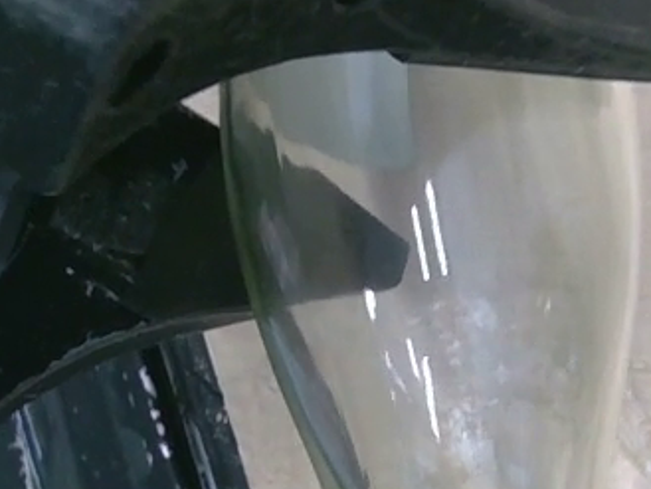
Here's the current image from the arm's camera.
Question: How far from the spot at pixel <329, 36> is the spot at pixel <70, 161>? Give it in centimetres.
Answer: 3.7

Question: What's the z-distance of the spot at pixel <329, 36> from the camera? Give it in centimetres.
Answer: 10.0

Question: What's the straight distance from the spot at pixel <616, 64> over to the spot at pixel <8, 141>? Give it in centimetres.
Answer: 9.6

Question: How far into the scene is the spot at pixel <596, 299>, counting from the camera? Give it in centimetres.
Answer: 24.6

